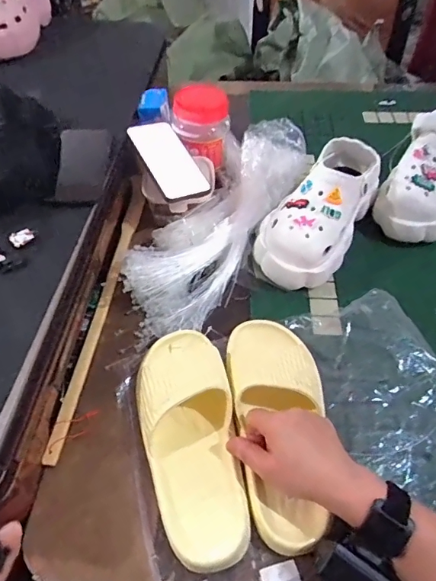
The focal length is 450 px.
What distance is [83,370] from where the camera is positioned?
1.827 ft

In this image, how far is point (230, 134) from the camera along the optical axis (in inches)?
32.61

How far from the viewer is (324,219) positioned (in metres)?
0.601

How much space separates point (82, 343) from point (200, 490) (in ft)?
0.812

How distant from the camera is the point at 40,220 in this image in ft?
1.838

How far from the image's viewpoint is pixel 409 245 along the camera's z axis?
2.213ft

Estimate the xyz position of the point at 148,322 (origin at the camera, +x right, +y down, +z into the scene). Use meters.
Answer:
(-0.091, 0.041, 0.584)

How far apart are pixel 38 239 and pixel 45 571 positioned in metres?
0.353

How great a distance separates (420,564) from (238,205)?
0.498m

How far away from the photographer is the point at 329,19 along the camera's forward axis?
1064 millimetres

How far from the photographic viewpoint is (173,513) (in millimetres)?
435

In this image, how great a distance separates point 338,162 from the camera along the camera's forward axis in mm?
756

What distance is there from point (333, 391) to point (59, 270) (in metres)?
0.350

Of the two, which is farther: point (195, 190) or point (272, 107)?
point (272, 107)

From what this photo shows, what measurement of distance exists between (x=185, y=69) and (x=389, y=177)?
69.7 cm

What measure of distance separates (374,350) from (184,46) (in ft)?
3.243

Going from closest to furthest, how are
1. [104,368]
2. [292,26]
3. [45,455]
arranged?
[45,455] < [104,368] < [292,26]

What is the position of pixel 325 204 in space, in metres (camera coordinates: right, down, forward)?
(0.145, -0.116, 0.609)

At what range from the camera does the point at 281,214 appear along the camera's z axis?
25.26 inches

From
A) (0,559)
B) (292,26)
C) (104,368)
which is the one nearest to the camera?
(0,559)

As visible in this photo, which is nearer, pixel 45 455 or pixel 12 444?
pixel 12 444

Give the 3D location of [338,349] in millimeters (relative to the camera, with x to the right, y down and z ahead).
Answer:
(149, 74, 558)

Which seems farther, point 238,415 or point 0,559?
point 238,415
